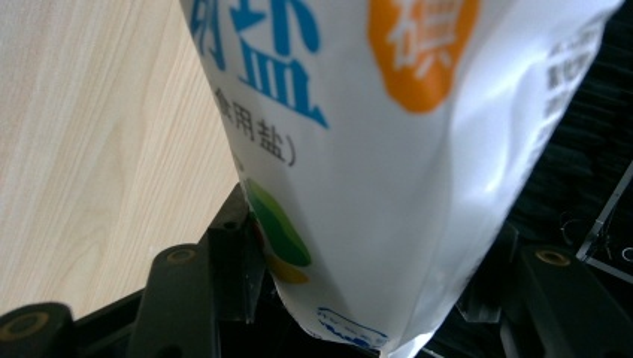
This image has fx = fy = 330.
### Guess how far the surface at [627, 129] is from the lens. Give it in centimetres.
205.6 cm

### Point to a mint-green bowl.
not in view

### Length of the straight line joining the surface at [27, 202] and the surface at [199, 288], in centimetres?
16.3 cm

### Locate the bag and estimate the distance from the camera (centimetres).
[387, 172], 5.2 cm

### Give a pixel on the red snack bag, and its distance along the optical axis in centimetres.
not in the image

